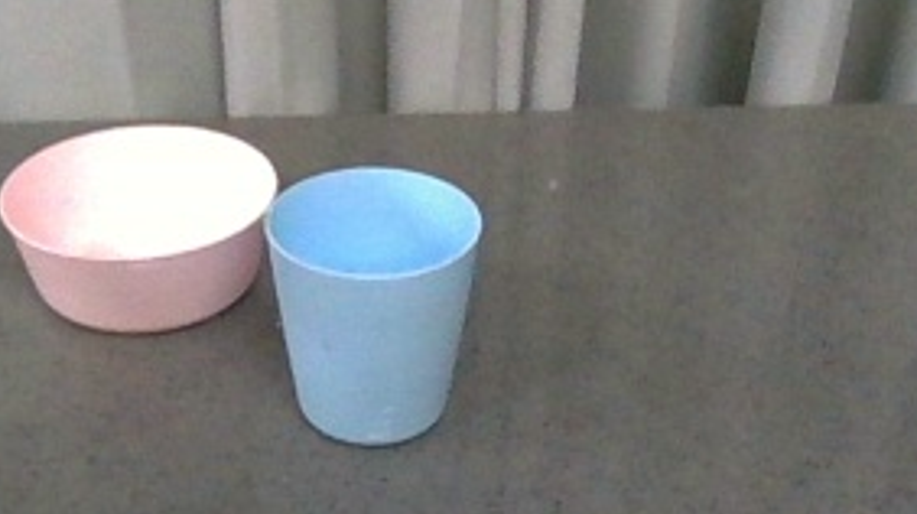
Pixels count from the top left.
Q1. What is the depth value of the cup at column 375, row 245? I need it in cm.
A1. 50.0

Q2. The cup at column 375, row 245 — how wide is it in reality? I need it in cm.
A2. 6.5

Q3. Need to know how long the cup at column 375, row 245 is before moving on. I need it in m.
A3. 0.104

